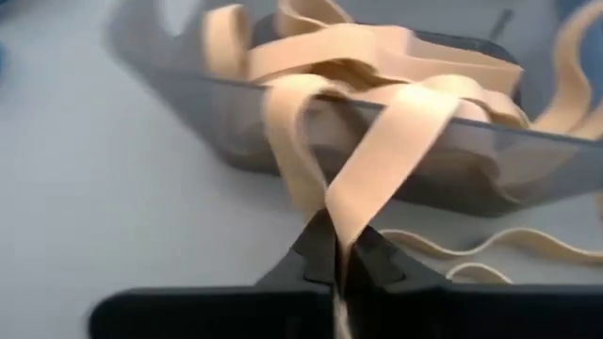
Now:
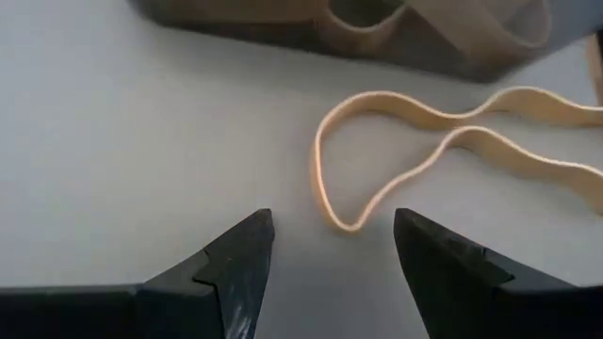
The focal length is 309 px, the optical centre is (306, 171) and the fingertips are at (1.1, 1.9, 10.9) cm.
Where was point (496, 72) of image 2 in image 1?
[496, 213]
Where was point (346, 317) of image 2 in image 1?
out of view
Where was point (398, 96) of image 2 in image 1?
[405, 233]
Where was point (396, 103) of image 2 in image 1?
[404, 237]
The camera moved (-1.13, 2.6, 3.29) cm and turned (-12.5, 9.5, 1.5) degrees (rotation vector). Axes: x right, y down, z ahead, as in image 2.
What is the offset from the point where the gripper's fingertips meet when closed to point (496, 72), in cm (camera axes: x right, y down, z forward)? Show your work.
Same point in image 1: (496, 213)
Lens distortion: small
Without the rotation = (496, 213) rotated by (12.5, -9.5, -1.5) degrees = (431, 141)
Parallax in y = 141 - 72 = 69 px
Pixels from centre = 141 - 171 = -30 px
Depth = (focal length · move down - pixels from centre · move ahead) / parallax = (309 · 2.6 - (-30) · 3.29) / 69 = (803.4 - (-98.7)) / 69 = 902.1 / 69 = 13.1 cm
Right of the camera = (x - centre x) · depth / focal length = (496 - 306) · 13.1 / 309 = 8.1 cm
Down from the camera = (y - centre y) · depth / focal length = (72 - 171) · 13.1 / 309 = -4.2 cm
Offset = (right, down, depth) - fingertips = (8.1, -4.2, 13.1) - (1.1, 1.9, 10.9) = (7.0, -6.1, 2.2) cm
Would closing now pinch that exact spot? no
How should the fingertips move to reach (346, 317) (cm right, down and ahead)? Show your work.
Same point in image 1: out of view, so can't triangulate
Depth by eye ≈ 11.1 cm
Right of the camera = (x - centre x) · depth / focal length = (346 - 306) · 11.1 / 309 = 1.4 cm
Down from the camera = (y - centre y) · depth / focal length = (317 - 171) · 11.1 / 309 = 5.2 cm
Offset = (right, down, depth) - fingertips = (1.4, 5.2, 11.1) - (1.1, 1.9, 10.9) = (0.3, 3.3, 0.2) cm
Would closing now pinch that exact spot? no
